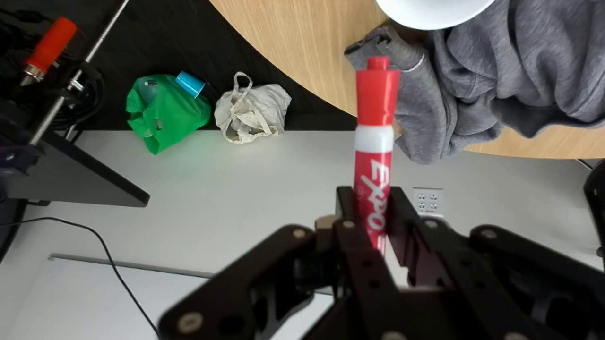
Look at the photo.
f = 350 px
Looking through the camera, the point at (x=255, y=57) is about 1.44 m away.
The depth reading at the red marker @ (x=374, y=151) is 0.15 m.
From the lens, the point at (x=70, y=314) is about 1.51 m away.
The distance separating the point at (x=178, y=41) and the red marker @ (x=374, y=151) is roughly 1.47 m.
